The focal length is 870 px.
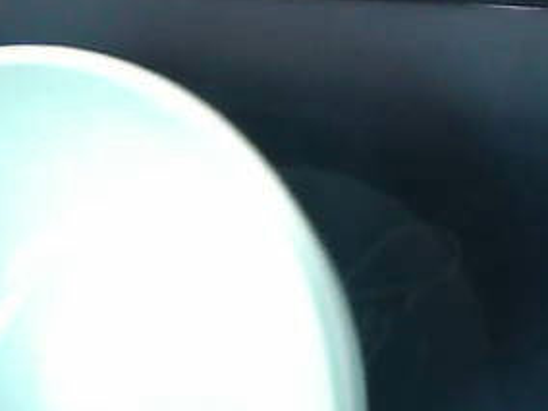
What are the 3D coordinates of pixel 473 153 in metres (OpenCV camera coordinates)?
(0.039, -0.010, 0.169)

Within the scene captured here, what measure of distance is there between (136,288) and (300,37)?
6.4 cm

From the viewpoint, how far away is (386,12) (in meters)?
0.181

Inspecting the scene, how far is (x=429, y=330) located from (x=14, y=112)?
0.086 meters

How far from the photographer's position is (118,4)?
0.205m

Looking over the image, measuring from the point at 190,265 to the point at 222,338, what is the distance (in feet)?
0.055

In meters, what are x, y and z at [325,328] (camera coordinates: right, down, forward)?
(0.007, 0.017, 0.116)

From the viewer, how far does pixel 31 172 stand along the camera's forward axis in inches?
6.86

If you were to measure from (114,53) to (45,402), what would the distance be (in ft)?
0.261

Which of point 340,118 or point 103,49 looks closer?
point 340,118

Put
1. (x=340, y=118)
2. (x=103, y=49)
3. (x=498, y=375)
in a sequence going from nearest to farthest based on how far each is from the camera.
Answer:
(x=498, y=375) → (x=340, y=118) → (x=103, y=49)

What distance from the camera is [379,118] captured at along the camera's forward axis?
0.583 ft

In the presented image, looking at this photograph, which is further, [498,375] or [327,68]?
[327,68]

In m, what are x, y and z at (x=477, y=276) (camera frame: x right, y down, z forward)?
(0.039, 0.014, 0.165)

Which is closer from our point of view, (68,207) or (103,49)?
(68,207)

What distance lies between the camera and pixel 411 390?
166mm

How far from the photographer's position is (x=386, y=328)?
6.71 inches

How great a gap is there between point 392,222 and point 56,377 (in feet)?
0.267

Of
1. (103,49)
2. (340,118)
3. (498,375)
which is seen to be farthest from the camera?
(103,49)

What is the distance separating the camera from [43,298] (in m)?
0.193

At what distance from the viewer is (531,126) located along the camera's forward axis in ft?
0.544

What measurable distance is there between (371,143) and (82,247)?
65 millimetres

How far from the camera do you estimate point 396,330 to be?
0.556ft
